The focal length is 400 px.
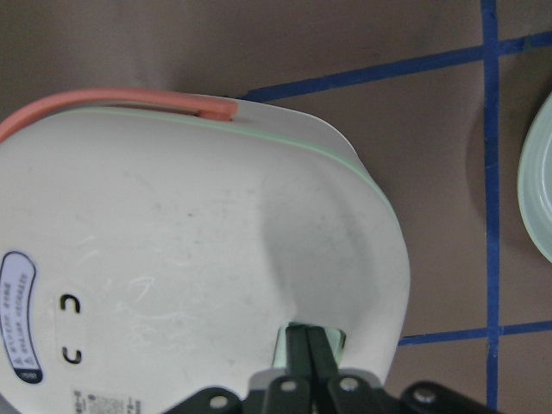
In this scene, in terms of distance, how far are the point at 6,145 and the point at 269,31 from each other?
19.5 centimetres

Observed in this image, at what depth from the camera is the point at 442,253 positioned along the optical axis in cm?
33.2

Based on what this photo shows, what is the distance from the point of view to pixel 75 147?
5.53 inches

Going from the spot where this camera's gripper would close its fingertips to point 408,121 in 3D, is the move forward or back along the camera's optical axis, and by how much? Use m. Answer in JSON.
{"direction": "forward", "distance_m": 0.138}

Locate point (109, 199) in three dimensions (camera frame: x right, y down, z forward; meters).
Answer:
(-0.060, -0.002, 0.140)

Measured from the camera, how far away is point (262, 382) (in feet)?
0.494

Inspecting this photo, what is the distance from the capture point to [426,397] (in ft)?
0.342

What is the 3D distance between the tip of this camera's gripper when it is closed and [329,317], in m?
0.022

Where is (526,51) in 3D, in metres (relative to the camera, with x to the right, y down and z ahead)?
(0.170, -0.106, 0.275)

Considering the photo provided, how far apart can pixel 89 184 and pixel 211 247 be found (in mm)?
48

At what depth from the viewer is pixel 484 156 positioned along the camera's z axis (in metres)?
0.302

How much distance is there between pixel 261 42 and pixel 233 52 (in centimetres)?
2.2

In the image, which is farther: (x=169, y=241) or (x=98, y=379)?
(x=98, y=379)

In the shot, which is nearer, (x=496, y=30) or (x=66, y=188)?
(x=66, y=188)

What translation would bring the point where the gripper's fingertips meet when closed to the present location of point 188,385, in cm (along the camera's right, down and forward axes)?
(-4.8, 1.4, 0.2)

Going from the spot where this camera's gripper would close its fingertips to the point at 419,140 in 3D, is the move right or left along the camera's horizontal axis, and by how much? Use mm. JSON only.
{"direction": "right", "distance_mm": 94}

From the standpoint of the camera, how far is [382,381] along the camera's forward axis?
168mm

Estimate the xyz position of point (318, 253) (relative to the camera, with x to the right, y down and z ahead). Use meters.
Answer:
(0.013, 0.017, 0.141)

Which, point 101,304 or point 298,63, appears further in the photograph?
point 298,63

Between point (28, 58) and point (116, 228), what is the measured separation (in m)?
0.242

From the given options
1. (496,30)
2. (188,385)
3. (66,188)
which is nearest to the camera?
(66,188)

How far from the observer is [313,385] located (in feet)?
0.390

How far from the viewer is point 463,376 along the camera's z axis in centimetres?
37.3

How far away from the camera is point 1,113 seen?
320 mm

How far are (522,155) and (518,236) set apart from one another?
0.076 meters

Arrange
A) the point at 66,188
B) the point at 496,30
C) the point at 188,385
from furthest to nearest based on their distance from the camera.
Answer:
1. the point at 496,30
2. the point at 188,385
3. the point at 66,188

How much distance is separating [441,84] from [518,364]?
0.874 feet
